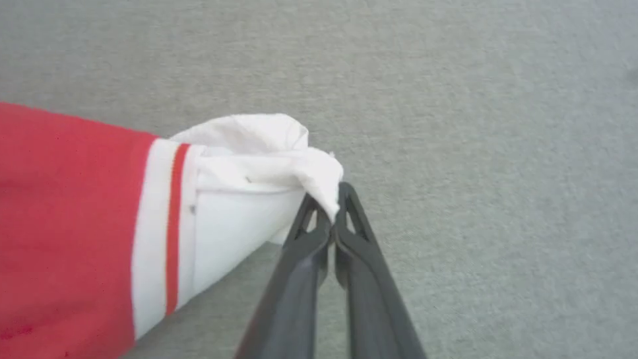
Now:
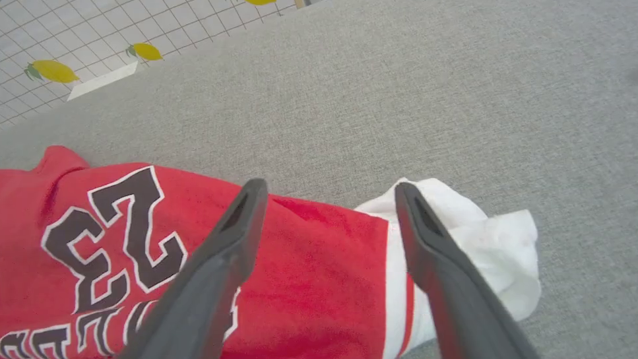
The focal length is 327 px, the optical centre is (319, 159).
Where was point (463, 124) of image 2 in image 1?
[445, 111]
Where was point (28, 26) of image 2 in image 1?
out of view
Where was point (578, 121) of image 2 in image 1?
[558, 133]
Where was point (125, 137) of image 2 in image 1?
out of view
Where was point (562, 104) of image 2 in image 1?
[547, 110]
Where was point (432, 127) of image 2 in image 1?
[411, 108]
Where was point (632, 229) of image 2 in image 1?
[580, 263]
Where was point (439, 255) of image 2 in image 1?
on the gripper
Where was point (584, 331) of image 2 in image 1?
out of view
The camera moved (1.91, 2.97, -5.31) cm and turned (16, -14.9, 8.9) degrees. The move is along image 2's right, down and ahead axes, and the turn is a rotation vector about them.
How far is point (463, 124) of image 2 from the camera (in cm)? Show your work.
In image 1: (445, 111)
Lens distortion: small
With the camera's turn undone = (445, 111) rotated by (-16, 14.9, -8.9) degrees = (551, 174)
Shift in x = 551 - 463 = 88 px
Pixels from centre = 551 - 319 = 232 px
Depth = (focal length * move right - pixels from centre * move ahead) / shift = (327 * 1.91 - 232 * (-5.31)) / 88 = (624.57 - (-1231.92)) / 88 = 1856.49 / 88 = 21.1 cm
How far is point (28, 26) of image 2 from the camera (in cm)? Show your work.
In image 1: out of view, so can't triangulate
Depth ≈ 76.0 cm
